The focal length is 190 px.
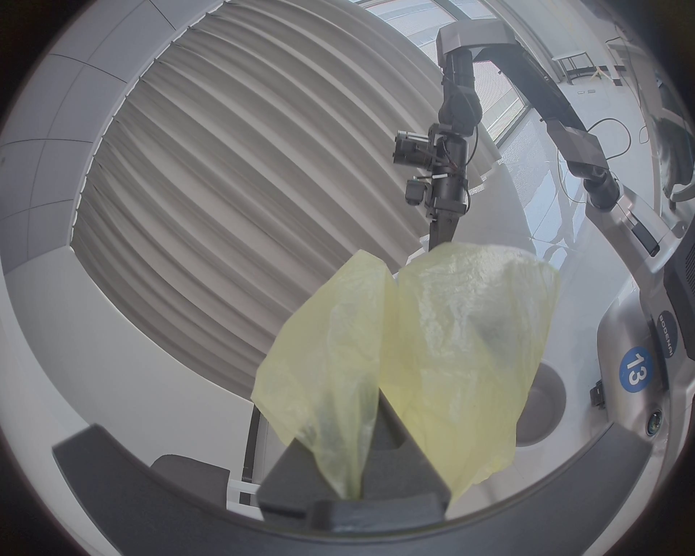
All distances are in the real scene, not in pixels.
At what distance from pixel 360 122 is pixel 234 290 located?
1.470m

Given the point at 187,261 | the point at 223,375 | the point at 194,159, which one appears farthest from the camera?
the point at 223,375

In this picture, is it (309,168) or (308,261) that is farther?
(308,261)

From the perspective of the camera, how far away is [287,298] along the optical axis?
4.408ft

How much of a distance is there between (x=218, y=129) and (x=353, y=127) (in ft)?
2.762

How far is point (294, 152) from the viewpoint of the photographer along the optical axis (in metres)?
1.013

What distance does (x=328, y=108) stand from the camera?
2.973 feet

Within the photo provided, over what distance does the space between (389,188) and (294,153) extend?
2.163ft

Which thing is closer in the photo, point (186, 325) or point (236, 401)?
point (186, 325)

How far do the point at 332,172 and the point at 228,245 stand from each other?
874 mm

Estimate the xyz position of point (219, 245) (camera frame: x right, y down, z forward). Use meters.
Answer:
(-0.892, -0.231, 1.137)

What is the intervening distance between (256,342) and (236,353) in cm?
24.2

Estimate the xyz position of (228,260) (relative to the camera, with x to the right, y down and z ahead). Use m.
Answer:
(-0.826, -0.130, 1.158)

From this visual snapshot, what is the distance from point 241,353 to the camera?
1.415 metres

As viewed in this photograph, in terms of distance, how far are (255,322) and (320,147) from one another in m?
1.321

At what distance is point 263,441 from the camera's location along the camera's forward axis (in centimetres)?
124.2

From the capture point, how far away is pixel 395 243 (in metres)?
1.386

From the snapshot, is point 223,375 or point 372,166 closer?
point 372,166

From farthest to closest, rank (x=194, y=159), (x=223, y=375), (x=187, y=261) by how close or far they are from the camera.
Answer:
(x=223, y=375)
(x=187, y=261)
(x=194, y=159)

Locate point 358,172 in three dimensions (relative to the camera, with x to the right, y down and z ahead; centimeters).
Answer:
(7.0, -68.9, 111.8)

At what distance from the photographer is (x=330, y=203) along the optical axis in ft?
3.805

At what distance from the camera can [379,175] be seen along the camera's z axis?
1.143m

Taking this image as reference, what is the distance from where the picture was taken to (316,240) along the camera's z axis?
1.260 metres
